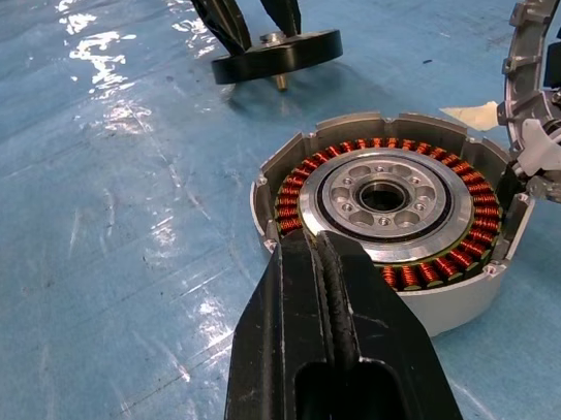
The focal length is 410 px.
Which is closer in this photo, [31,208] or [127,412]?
[127,412]

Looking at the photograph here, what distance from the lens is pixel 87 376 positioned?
0.501ft

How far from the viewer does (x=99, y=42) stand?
0.390 meters

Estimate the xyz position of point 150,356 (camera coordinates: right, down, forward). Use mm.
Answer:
(-50, 57, 155)

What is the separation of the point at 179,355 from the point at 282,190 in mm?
75

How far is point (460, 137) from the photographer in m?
0.166

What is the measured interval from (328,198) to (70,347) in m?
0.120

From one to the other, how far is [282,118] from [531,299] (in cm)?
16.2

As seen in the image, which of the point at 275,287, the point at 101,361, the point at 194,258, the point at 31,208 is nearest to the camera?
the point at 275,287

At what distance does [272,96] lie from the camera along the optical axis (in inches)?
10.64

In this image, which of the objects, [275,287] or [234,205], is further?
[234,205]

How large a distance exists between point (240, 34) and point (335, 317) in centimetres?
21.0

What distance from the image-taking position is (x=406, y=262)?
5.07 inches

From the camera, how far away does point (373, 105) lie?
0.247 m

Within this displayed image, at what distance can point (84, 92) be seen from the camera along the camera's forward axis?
321 mm

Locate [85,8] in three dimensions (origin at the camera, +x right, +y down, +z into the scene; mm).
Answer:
(-236, -244, 477)

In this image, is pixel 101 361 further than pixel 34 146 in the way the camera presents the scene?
No

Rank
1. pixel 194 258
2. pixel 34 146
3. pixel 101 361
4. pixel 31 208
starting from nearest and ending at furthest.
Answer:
pixel 101 361, pixel 194 258, pixel 31 208, pixel 34 146

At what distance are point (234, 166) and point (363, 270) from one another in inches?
6.25

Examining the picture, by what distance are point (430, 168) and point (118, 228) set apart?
15.1cm

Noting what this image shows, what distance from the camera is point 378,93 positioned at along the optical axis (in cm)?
25.5

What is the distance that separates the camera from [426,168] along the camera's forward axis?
15.6cm

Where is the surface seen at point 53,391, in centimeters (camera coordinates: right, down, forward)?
(-8.6, 6.9, 15.0)
